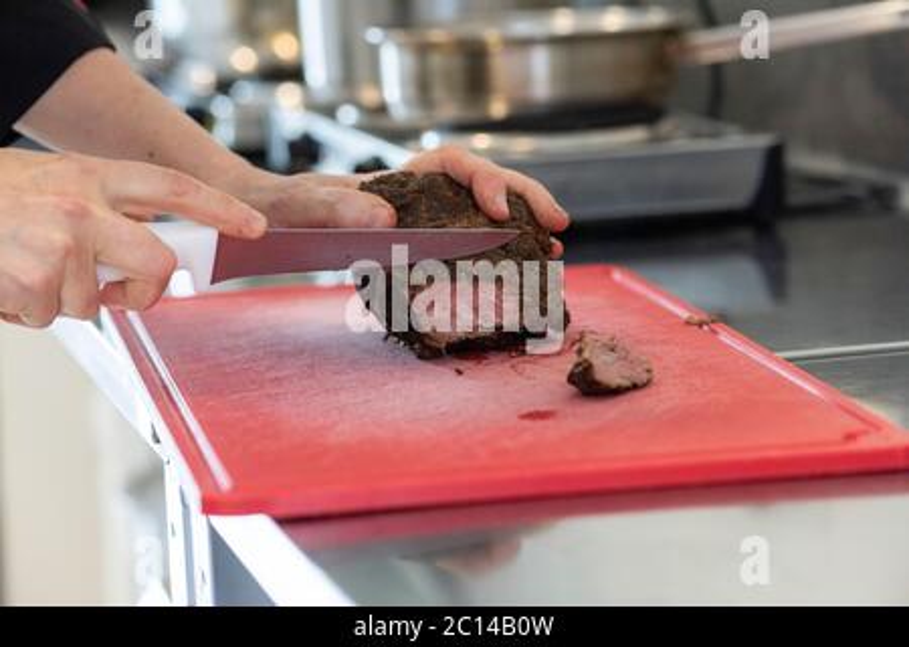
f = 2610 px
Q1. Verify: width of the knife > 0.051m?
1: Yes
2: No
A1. 2: No

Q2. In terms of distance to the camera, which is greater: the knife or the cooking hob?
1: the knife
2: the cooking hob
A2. 2: the cooking hob

